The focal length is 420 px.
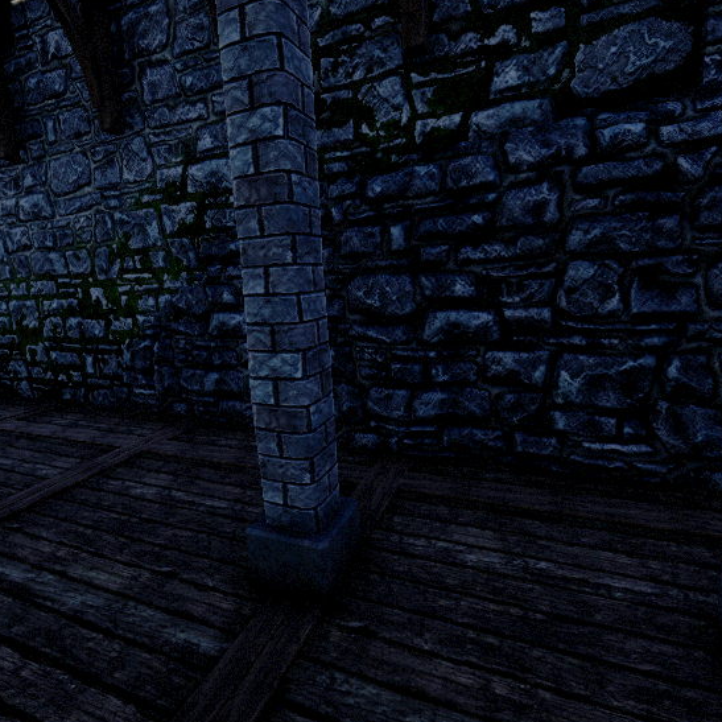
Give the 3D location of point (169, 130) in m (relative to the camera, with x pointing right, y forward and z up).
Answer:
(-2.45, 5.29, 2.96)

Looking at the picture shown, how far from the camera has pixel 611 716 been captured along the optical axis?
1.80m

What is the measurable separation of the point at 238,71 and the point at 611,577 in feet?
11.4

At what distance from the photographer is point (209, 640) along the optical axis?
2246 mm

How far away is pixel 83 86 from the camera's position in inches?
223

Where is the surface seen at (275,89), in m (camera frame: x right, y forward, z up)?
(-0.41, 2.00, 1.31)

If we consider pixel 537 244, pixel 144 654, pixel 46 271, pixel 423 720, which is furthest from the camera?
pixel 46 271

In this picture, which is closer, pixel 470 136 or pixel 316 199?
pixel 316 199

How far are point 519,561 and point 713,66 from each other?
3945 mm

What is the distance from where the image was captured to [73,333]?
22.2 feet

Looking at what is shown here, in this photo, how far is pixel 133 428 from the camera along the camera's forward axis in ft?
18.5

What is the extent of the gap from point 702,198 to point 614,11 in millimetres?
1781

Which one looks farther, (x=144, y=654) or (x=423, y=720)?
(x=144, y=654)

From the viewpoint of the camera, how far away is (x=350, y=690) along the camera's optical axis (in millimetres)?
1947

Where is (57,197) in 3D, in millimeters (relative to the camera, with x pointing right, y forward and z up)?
(-4613, 6273, 2493)

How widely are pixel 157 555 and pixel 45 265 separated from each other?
5.97 meters

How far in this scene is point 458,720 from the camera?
71.1 inches

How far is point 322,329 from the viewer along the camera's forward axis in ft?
8.02

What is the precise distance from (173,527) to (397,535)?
174cm

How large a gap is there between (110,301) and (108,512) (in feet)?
12.8

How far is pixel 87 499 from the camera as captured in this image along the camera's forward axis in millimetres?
3789

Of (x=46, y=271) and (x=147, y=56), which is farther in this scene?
(x=46, y=271)

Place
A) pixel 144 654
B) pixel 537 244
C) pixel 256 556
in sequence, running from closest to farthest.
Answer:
pixel 144 654 < pixel 256 556 < pixel 537 244
